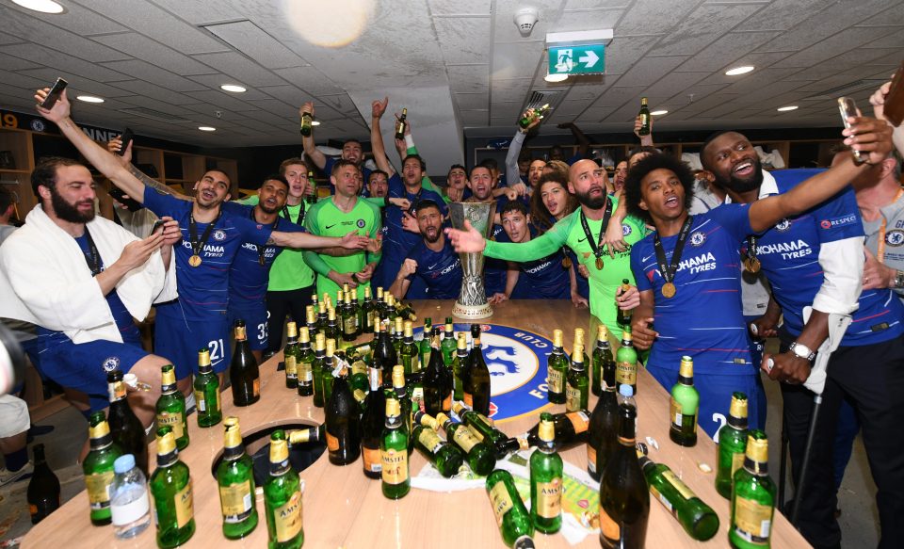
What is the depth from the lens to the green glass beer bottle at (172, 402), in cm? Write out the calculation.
Opposite edges: (170, 364), (179, 450)
Physical size parallel to the image plane ≈ 27.7 cm
Apparent size = sqrt((179 - 170)^2 + (450 - 364)^2) = 86 px
Focal length ≈ 440 px
Depth = focal length * physical size / apparent size = 440 * 27.7 / 86 = 141.7 cm
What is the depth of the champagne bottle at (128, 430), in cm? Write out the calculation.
Opposite edges: (108, 374), (146, 476)
Physical size parallel to the image plane ≈ 34.9 cm
Apparent size = sqrt((146 - 108)^2 + (476 - 374)^2) = 109 px
Depth = focal length * physical size / apparent size = 440 * 34.9 / 109 = 140.9 cm
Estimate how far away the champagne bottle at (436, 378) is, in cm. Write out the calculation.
Opposite edges: (434, 330), (440, 412)
Physical size parallel to the image plane ≈ 31.4 cm
Apparent size = sqrt((440 - 434)^2 + (412 - 330)^2) = 82 px
Depth = focal length * physical size / apparent size = 440 * 31.4 / 82 = 168.5 cm
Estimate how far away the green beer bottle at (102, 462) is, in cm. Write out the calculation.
Opposite edges: (107, 421), (91, 523)
Physical size parallel to the image plane ≈ 25.8 cm
Apparent size = sqrt((107 - 91)^2 + (523 - 421)^2) = 103 px
Depth = focal length * physical size / apparent size = 440 * 25.8 / 103 = 110.2 cm
